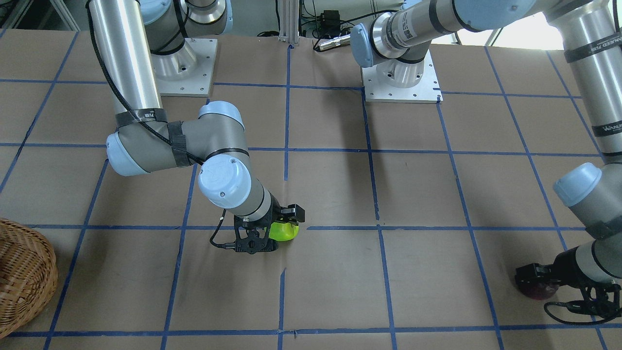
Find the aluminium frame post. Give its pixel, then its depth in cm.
(289, 32), 116.0 cm
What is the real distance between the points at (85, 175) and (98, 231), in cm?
17.2
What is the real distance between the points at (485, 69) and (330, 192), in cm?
73.4
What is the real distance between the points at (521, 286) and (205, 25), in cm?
103.3
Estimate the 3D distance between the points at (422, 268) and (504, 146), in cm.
47.8
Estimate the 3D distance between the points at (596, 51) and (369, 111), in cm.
57.0
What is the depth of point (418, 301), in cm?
77.9
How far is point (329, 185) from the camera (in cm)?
91.6
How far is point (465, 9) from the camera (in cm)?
58.2
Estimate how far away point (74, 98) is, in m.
1.034
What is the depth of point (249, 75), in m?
1.103
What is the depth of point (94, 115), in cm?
99.6
